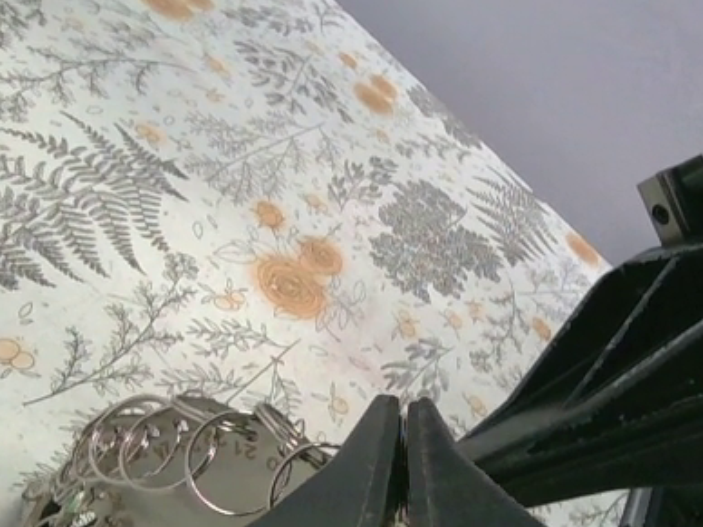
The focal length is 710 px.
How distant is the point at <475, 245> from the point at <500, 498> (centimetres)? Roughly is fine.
46cm.
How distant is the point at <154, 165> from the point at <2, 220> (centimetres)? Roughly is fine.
10cm.
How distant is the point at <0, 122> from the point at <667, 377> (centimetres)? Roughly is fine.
34cm.
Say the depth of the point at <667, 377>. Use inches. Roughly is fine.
5in.
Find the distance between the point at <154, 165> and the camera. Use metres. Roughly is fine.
0.40m.
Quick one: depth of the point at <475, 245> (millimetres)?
541mm.
